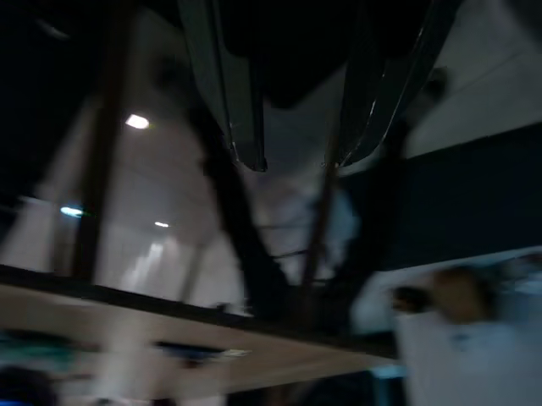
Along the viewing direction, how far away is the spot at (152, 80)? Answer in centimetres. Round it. 96 cm.
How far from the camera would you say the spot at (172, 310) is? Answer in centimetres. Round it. 43 cm.
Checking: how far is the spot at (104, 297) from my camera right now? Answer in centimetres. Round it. 38 cm.
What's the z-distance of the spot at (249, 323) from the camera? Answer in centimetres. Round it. 49 cm.
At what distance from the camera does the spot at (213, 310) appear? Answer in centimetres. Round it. 47 cm.
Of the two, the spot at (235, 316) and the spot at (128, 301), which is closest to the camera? The spot at (128, 301).
